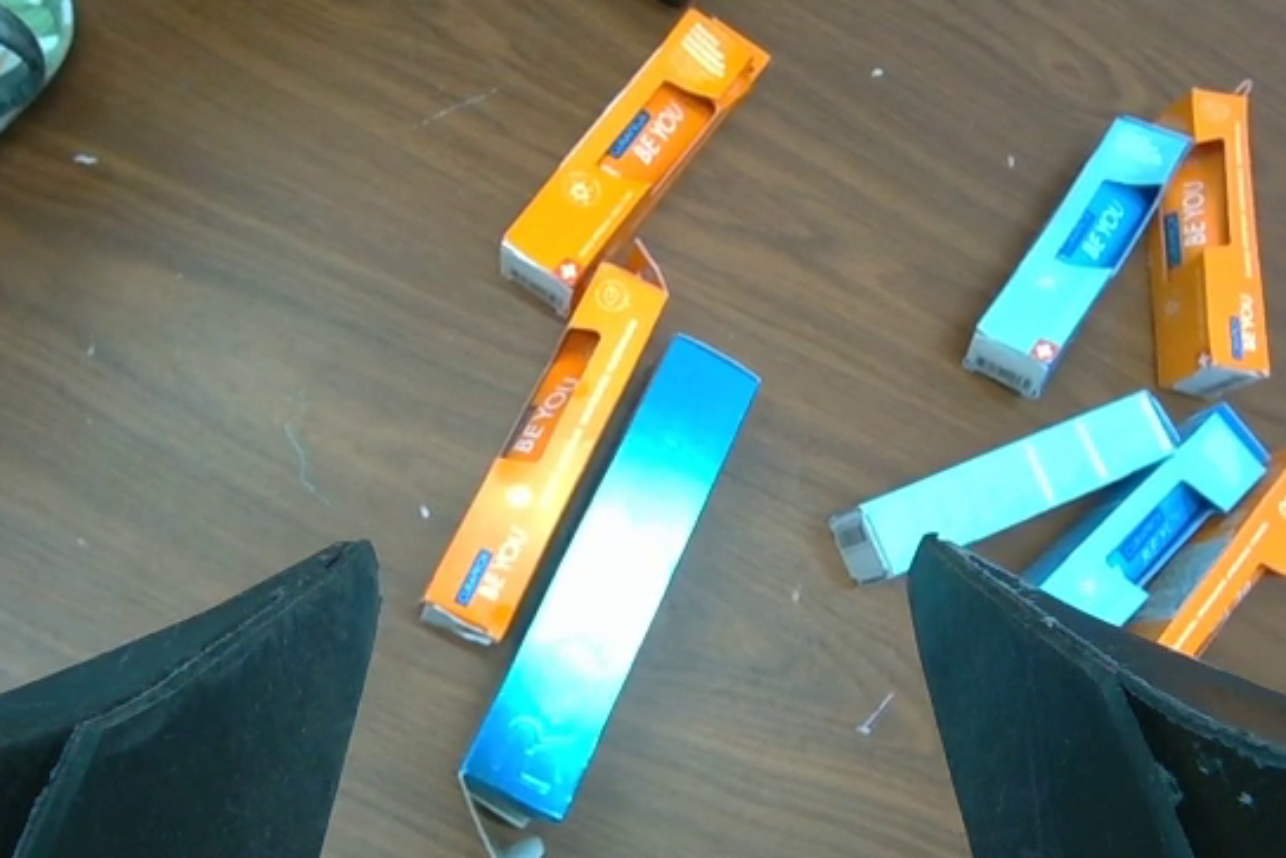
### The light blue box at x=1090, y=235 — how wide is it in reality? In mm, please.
40mm

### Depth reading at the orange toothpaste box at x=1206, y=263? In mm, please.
455mm

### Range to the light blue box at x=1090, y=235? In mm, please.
451mm

